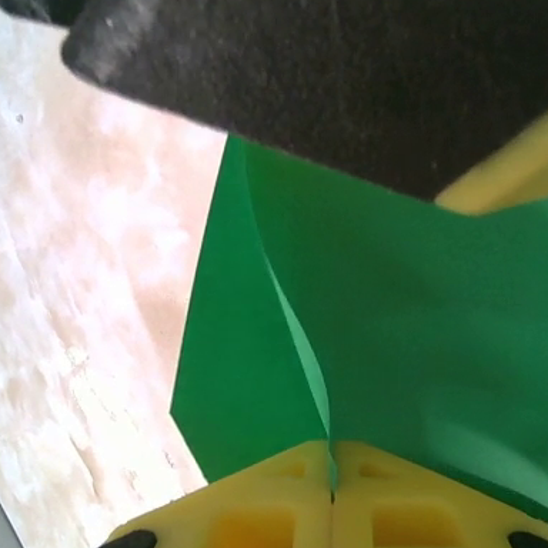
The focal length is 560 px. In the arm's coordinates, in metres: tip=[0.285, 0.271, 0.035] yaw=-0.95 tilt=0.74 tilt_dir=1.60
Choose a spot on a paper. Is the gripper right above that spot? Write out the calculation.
Paper: pixel (518, 338)
Going straight down, the gripper lands at: (402, 431)
Offset right in the picture ≈ 0.021 m
Offset up in the picture ≈ 0.021 m
Picture right, in the arm's axes = (cos(yaw), sin(yaw)) = (cos(-0.95), sin(-0.95)) = (0.582, -0.813)
Picture up, in the arm's axes = (-sin(yaw), cos(yaw)) = (0.813, 0.582)
Move = offset right × picture right + offset up × picture up = 0.021 × (0.582, -0.813) + 0.021 × (0.813, 0.582) = (0.029, -0.005) m
New position = tip + move = (0.285, 0.271) + (0.029, -0.005) = (0.314, 0.266) m
Distance to move = √(0.029² + (-0.005)²) = 0.029 m
Lined up (within 0.02 m)? 0.029 ≥ 0.02, so no
